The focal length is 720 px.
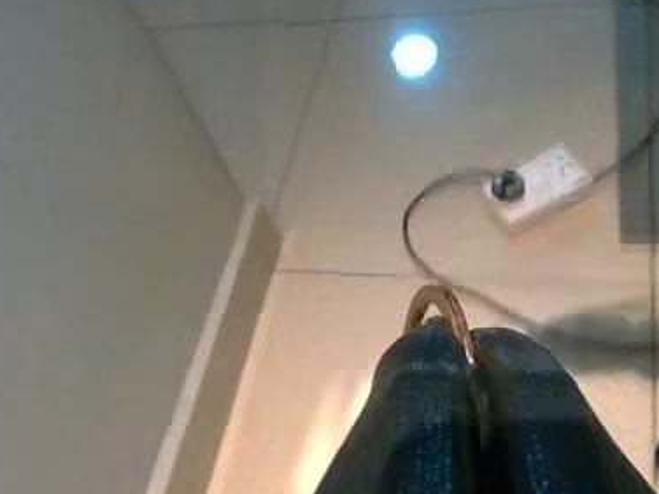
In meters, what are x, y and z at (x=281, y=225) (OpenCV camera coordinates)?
(-0.067, -0.030, 1.044)

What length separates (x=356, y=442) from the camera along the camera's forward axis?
72mm

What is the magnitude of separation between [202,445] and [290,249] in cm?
29.9

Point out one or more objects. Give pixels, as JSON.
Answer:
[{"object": "keys", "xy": [439, 307]}]

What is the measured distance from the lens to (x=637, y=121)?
97.6 centimetres

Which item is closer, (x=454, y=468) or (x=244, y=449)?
(x=454, y=468)

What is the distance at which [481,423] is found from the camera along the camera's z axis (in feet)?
0.24

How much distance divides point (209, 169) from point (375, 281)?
0.26m

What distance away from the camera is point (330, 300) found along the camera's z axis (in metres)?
0.95

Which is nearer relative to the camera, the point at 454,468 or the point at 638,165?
the point at 454,468

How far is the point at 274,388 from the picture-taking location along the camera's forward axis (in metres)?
0.91

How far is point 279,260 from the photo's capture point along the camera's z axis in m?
1.01

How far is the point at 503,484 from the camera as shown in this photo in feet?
0.21

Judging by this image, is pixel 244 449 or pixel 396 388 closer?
pixel 396 388

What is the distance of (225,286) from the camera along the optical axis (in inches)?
36.29

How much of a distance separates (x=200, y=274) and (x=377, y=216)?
268mm

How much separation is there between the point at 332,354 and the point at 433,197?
267mm

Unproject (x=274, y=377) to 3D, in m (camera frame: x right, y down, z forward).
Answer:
(-0.070, 0.168, 0.919)
